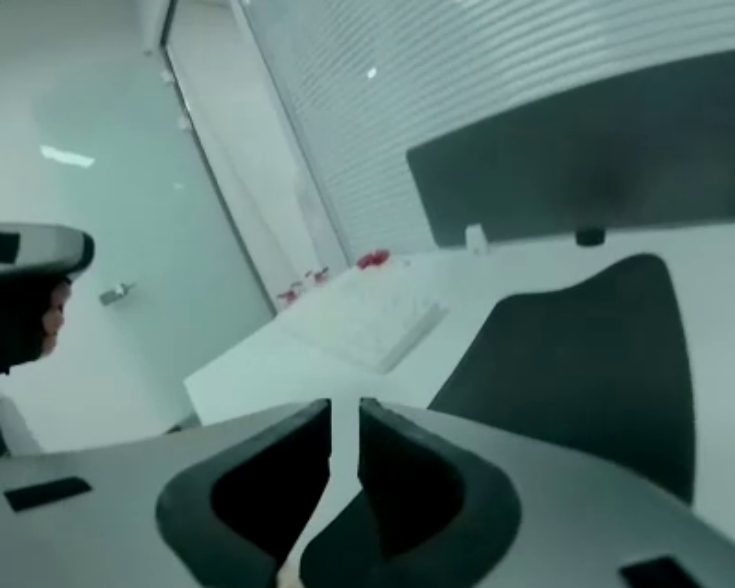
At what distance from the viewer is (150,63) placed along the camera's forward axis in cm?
102.0

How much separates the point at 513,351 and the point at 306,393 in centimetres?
26.0

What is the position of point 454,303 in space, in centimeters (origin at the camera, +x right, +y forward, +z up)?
(13.4, 42.4, -1.6)

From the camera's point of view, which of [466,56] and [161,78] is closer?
[466,56]

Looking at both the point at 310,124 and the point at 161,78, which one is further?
the point at 161,78

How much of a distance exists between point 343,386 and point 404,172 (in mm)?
506

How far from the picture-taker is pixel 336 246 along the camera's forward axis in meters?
0.899

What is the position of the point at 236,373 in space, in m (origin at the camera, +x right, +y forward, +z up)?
(-0.241, 0.483, -0.152)

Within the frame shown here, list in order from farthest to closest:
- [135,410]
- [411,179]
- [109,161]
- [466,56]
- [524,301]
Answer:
[135,410] → [109,161] → [411,179] → [466,56] → [524,301]

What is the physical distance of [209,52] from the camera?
3.905 feet

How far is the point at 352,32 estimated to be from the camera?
0.484m

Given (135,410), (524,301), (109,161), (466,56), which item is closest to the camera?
(524,301)

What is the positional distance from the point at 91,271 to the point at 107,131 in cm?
78.3

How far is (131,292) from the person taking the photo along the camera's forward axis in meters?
1.236

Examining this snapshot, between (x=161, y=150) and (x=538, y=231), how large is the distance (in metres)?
1.771

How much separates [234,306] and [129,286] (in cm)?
61.4

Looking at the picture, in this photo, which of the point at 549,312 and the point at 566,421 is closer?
the point at 566,421

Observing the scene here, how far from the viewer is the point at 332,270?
207.8cm

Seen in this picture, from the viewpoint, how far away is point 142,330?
129.4cm

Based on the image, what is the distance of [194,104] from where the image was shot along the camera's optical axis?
124.2cm

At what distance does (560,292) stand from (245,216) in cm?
174.2

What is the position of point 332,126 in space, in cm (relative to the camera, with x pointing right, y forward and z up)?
(-9.3, 67.6, 46.0)

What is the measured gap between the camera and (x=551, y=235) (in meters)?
0.453
